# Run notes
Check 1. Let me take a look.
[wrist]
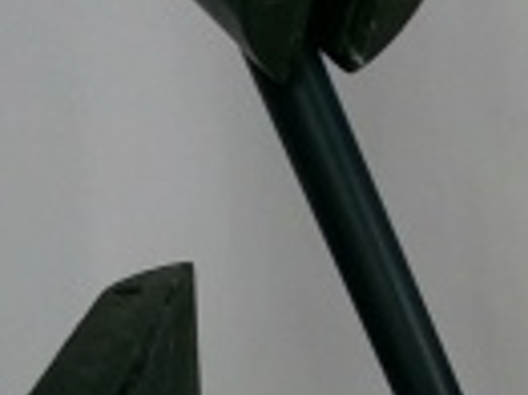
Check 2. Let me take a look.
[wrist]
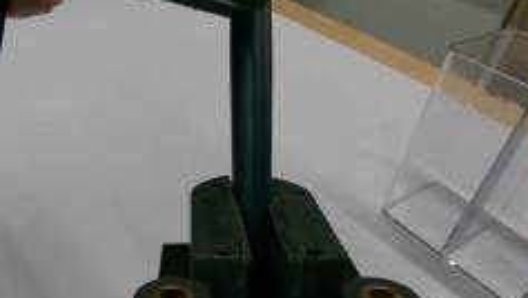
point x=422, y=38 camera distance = 151.9 cm
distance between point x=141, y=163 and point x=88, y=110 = 7.2 cm
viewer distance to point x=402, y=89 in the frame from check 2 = 43.1 cm
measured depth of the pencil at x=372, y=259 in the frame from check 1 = 9.4 cm
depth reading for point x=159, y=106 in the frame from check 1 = 22.0 cm
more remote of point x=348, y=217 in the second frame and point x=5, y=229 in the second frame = point x=348, y=217 in the second frame
